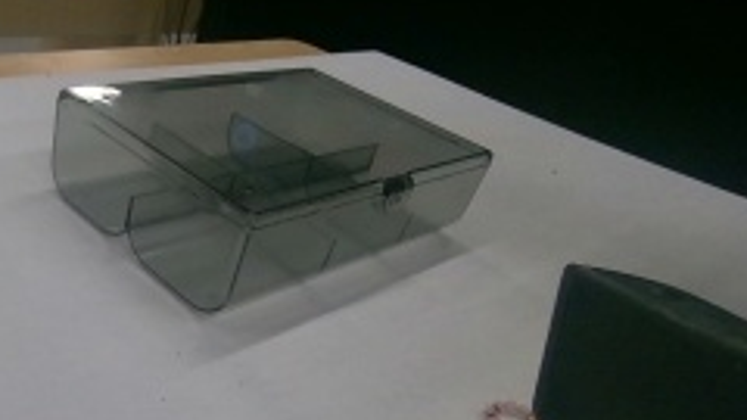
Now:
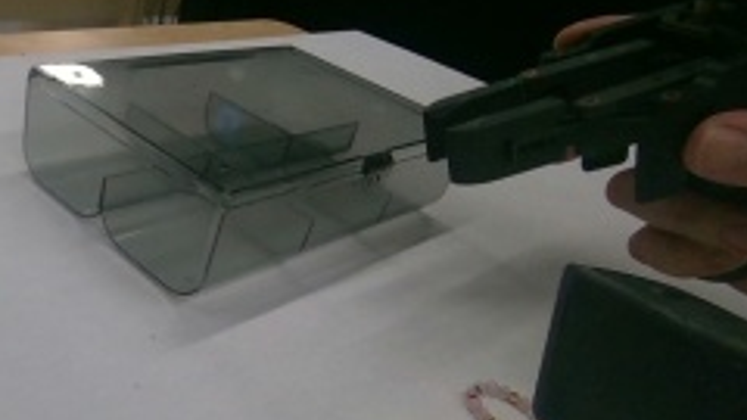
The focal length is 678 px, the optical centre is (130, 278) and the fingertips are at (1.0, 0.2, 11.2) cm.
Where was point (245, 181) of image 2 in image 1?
[268, 203]
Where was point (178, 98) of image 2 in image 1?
[202, 118]
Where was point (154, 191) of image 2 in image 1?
[179, 210]
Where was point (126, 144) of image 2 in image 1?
[150, 164]
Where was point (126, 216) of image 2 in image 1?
[151, 234]
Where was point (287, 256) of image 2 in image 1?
[309, 275]
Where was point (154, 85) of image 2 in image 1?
[179, 106]
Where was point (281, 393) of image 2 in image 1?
[303, 409]
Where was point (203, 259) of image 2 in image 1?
[228, 278]
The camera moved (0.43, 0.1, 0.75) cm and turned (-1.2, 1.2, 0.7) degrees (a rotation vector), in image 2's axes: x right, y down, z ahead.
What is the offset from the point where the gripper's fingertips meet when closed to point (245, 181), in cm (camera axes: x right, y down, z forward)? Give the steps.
Match in image 1: (268, 203)
Lens distortion: small
Without the rotation = (268, 203) rotated by (1.2, -1.2, -0.7) degrees = (253, 187)
Shift in x = 253 - 245 = 8 px, too small to triangulate
Estimated depth ≈ 23.6 cm
Right of the camera = (x - centre x) * depth / focal length = (245 - 130) * 23.6 / 678 = 4.0 cm
Down from the camera = (y - centre y) * depth / focal length = (181 - 278) * 23.6 / 678 = -3.4 cm
From the fingertips = (right, down, depth) - fingertips = (4.0, -3.4, 23.6) - (1.0, 0.2, 11.2) = (3.0, -3.6, 12.4) cm
If I closed now, would that point be between the fingertips? no
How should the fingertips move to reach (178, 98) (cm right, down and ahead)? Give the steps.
Match in image 1: (202, 118)
Lens distortion: small
Without the rotation = (202, 118) rotated by (1.2, -1.2, -0.7) degrees = (186, 102)
Shift in x = 186 - 178 = 8 px, too small to triangulate
Estimated depth ≈ 35.6 cm
Right of the camera = (x - centre x) * depth / focal length = (178 - 130) * 35.6 / 678 = 2.5 cm
Down from the camera = (y - centre y) * depth / focal length = (98 - 278) * 35.6 / 678 = -9.5 cm
From the fingertips = (right, down, depth) - fingertips = (2.5, -9.5, 35.6) - (1.0, 0.2, 11.2) = (1.5, -9.7, 24.4) cm
If I closed now, would that point be between the fingertips? no
